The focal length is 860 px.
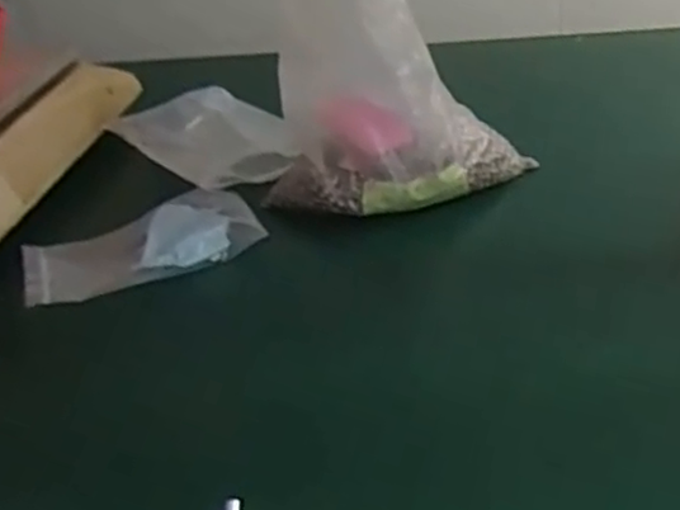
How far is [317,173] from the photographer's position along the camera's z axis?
2.409ft

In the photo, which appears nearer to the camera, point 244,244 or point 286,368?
point 244,244

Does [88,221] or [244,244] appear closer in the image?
[244,244]

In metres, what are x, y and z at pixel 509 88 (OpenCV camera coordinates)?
(0.160, -0.158, 0.796)

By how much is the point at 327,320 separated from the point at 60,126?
0.289 metres

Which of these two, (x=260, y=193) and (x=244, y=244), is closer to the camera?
(x=244, y=244)

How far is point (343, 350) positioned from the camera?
822 mm

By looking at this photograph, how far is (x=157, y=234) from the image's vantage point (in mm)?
748

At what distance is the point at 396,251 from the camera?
2.647 feet

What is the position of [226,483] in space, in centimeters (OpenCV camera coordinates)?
(-9.9, 21.0, 81.8)

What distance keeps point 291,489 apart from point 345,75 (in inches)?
15.45

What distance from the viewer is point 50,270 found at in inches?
28.33

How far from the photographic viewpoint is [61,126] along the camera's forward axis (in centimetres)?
82.0

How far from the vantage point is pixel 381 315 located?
2.694 feet

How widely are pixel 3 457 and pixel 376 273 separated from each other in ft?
1.190

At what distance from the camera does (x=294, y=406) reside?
81.9 cm

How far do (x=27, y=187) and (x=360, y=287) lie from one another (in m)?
0.290

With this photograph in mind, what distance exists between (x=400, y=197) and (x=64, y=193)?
308 mm

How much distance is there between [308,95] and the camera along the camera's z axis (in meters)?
0.745

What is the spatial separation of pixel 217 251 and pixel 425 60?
0.226 meters

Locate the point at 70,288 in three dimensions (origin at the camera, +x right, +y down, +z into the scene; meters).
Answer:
(-0.195, 0.025, 0.691)
